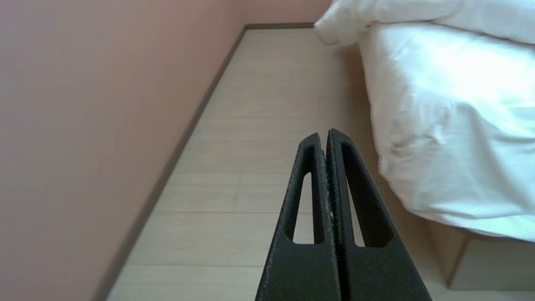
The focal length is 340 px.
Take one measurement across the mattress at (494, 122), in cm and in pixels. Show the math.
Actual span ≈ 33.6 cm
Endpoints: (476, 231), (509, 41)
Span in the image = sqrt((509 - 476)^2 + (231 - 41)^2) = 193 px
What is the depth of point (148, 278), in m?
0.90
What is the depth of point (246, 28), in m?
2.60
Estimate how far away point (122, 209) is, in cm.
94.2
